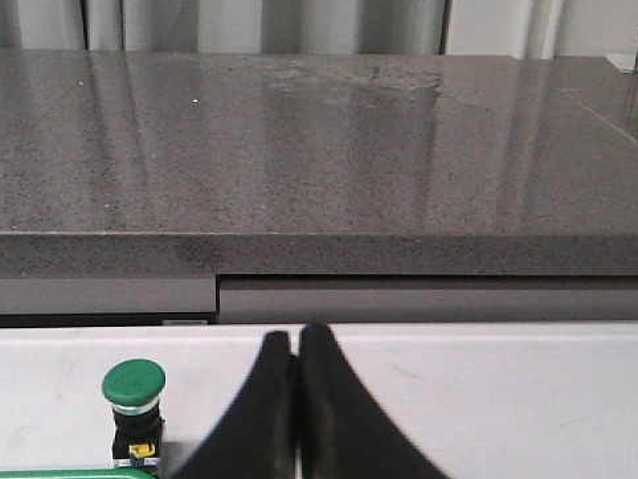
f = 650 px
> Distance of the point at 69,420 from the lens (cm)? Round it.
48 cm
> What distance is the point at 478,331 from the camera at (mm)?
591 mm
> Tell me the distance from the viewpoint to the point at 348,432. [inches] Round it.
3 in
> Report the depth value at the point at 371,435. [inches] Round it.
3 in
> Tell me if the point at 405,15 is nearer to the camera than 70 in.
yes
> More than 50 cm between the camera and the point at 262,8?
yes
